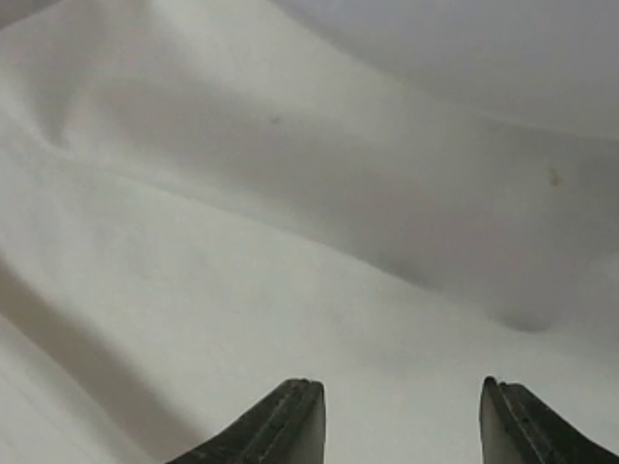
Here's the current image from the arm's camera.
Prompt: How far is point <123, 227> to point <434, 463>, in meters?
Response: 0.112 meters

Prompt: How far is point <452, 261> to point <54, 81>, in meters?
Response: 0.103 meters

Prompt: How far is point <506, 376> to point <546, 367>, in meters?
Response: 0.011 meters

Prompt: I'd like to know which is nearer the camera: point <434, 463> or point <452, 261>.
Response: Point <452, 261>

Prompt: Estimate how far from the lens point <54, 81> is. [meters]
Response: 0.178 meters

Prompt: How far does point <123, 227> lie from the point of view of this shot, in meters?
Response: 0.194 meters

